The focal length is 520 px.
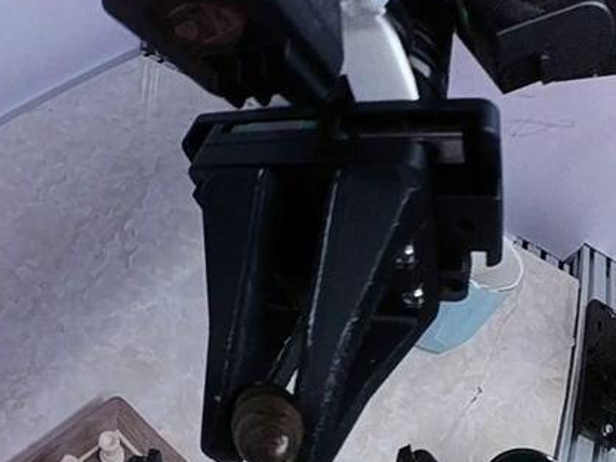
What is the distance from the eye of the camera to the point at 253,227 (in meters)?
0.138

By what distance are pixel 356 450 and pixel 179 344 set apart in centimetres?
16.8

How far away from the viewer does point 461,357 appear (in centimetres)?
48.4

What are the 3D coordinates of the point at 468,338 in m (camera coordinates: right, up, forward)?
(0.147, -0.098, 0.458)

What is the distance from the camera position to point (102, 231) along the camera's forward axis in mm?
481

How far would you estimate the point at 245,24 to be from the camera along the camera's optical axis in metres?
0.094

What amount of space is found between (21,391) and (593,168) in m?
0.684

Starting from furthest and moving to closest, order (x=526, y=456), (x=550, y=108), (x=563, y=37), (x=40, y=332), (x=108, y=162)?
(x=550, y=108)
(x=108, y=162)
(x=40, y=332)
(x=526, y=456)
(x=563, y=37)

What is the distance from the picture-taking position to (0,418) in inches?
12.79

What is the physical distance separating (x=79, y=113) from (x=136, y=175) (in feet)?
0.476

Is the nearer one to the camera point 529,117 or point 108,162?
point 108,162

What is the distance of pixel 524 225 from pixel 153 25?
705 mm

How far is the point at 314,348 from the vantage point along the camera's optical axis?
11.7 cm

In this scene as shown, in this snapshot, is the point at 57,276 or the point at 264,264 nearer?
the point at 264,264

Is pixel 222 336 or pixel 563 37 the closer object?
pixel 222 336

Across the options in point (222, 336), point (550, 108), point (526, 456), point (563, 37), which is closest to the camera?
point (222, 336)

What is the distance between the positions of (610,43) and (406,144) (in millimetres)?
129

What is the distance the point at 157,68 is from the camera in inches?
28.69

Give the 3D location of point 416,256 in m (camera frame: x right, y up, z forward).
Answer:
(0.029, -0.007, 0.138)

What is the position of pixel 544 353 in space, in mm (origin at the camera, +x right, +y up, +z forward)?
(254, -131, 513)

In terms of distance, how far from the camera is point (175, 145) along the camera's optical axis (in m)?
0.606

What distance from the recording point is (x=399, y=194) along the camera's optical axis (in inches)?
4.92

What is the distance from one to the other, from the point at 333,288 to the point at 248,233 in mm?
30
